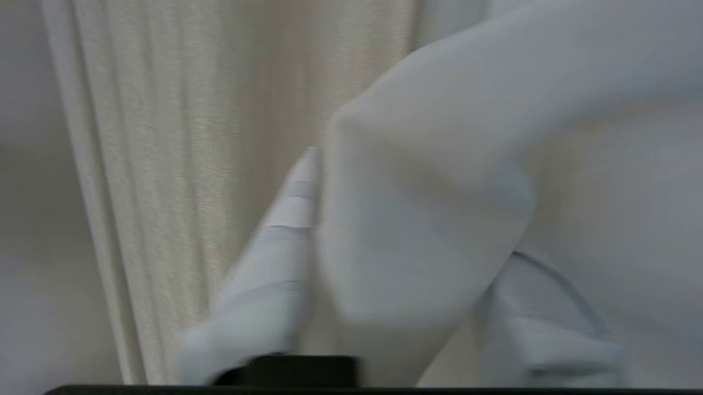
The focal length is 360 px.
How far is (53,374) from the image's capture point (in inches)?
18.73

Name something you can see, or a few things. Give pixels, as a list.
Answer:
- curtains (205, 146)
